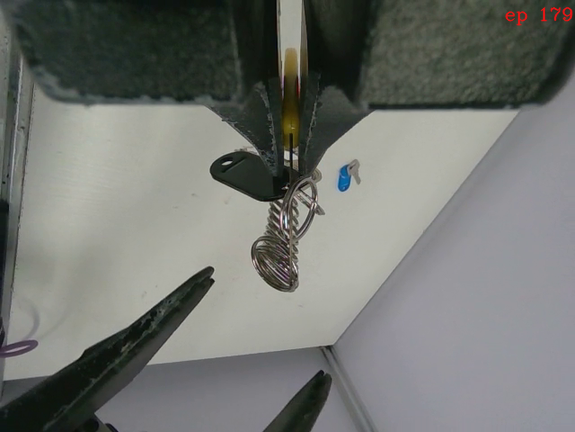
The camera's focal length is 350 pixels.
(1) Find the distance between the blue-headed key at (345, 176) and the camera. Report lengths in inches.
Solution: About 21.7 in.
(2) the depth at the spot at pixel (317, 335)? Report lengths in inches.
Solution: About 34.2 in.
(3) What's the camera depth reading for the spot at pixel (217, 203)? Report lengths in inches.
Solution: About 19.5 in.
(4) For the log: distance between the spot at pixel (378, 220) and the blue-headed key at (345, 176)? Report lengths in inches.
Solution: About 6.3 in.
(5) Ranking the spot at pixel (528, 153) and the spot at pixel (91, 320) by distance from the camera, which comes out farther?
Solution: The spot at pixel (528, 153).
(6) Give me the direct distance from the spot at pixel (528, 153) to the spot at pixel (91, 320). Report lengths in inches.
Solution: About 31.2 in.
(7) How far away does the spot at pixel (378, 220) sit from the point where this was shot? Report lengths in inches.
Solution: About 26.3 in.
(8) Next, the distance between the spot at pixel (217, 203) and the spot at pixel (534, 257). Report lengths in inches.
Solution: About 21.4 in.
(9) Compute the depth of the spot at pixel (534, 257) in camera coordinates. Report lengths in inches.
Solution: About 23.6 in.
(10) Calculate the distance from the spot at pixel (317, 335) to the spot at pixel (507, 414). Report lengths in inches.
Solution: About 16.0 in.
